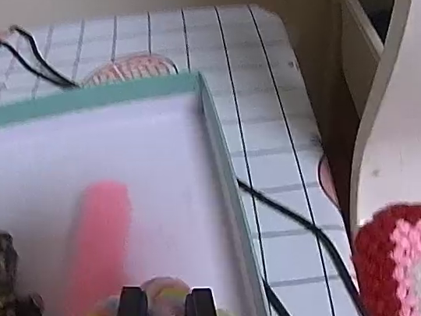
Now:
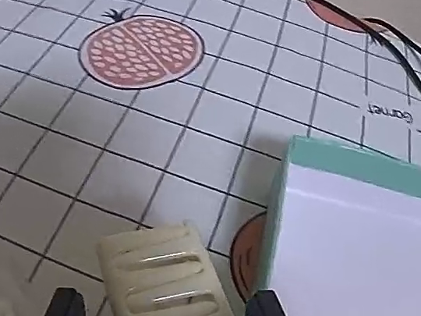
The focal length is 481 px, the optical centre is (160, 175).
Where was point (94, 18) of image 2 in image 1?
out of view
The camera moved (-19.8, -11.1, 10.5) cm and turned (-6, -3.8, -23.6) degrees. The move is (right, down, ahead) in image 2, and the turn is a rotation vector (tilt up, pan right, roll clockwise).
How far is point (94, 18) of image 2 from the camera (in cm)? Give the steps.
In image 1: out of view, so can't triangulate
Depth ≈ 27.3 cm
